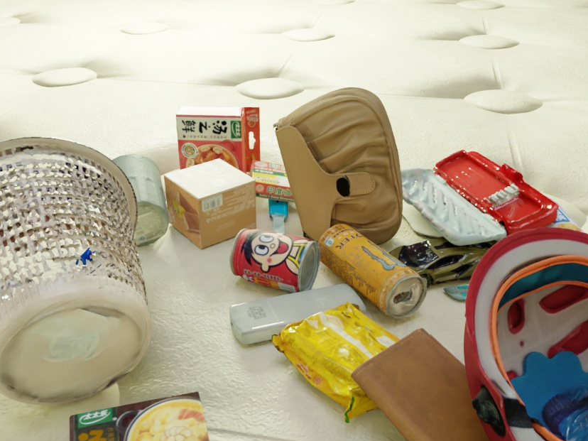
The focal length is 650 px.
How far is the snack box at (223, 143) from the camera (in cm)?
103.0
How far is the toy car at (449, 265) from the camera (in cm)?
80.5
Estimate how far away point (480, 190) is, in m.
0.846
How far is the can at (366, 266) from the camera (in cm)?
76.8
